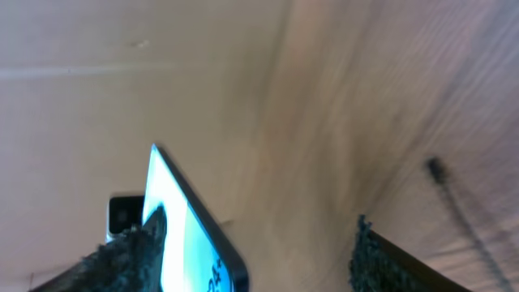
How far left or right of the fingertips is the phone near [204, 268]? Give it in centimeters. My estimate is 2.2 centimeters to the left.
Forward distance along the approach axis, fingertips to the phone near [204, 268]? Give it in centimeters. About 0.8 centimeters.
